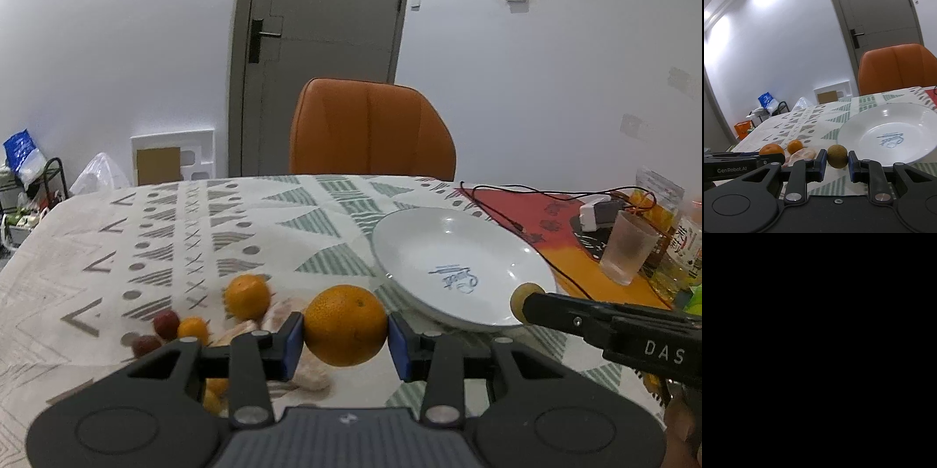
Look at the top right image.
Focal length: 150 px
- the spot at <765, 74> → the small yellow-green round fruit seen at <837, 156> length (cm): 209.7
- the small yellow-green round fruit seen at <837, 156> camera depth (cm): 13.2
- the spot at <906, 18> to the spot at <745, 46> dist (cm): 212.0
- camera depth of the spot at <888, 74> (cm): 69.2
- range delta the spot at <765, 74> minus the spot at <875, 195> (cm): 191.7
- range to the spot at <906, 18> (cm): 118.6
